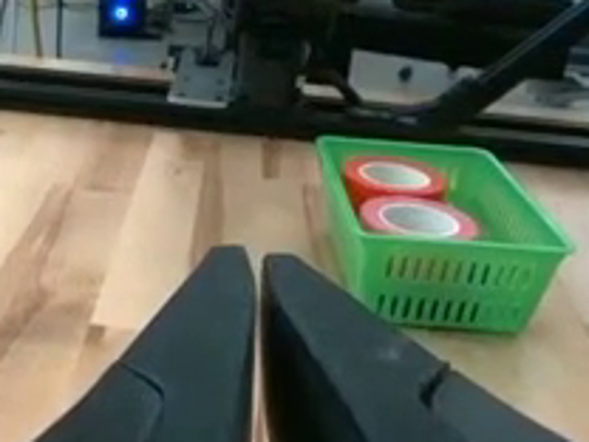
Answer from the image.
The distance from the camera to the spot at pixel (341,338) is 8.5 cm.
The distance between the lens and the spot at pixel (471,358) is 49.4 cm.
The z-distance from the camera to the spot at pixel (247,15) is 71.6 cm.
